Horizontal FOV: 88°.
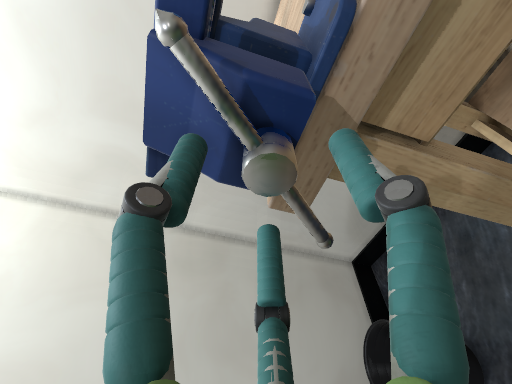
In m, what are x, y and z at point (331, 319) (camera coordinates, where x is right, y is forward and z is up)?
(0.323, 1.134, -0.545)

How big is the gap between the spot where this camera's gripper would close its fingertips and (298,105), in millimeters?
51

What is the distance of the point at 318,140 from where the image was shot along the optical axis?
26.1 centimetres

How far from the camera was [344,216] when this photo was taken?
1214mm

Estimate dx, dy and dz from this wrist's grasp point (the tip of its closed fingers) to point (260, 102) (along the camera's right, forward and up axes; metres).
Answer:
(-0.004, 0.013, 0.047)

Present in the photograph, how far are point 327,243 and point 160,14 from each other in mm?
155

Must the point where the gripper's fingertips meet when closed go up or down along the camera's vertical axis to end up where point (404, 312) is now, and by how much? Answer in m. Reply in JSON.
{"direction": "down", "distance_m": 0.028}

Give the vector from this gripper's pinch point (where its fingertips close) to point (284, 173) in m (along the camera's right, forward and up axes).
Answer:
(0.008, 0.005, 0.008)

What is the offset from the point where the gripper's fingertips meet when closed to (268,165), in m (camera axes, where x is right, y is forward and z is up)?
(0.000, 0.002, 0.012)

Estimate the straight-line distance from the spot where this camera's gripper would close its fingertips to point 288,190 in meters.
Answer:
0.017

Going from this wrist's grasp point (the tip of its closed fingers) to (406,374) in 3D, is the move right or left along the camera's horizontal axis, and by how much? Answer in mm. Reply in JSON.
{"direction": "right", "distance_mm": 24}

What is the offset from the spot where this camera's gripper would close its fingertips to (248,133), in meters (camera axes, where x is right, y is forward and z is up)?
(-0.010, -0.001, 0.027)

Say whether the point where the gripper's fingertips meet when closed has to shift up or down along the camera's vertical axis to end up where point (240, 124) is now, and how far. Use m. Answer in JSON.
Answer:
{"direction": "up", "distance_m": 0.031}

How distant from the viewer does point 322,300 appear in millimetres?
1192

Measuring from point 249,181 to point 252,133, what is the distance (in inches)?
0.97

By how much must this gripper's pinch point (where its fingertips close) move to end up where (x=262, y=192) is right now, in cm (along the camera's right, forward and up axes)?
(-0.3, 1.3, -0.2)

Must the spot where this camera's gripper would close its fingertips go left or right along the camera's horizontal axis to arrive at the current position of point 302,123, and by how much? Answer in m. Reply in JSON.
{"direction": "right", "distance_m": 0.020}

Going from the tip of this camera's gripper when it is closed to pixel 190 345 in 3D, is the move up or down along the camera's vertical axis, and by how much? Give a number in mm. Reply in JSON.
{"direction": "down", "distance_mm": 522}

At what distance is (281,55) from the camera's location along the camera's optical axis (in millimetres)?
225
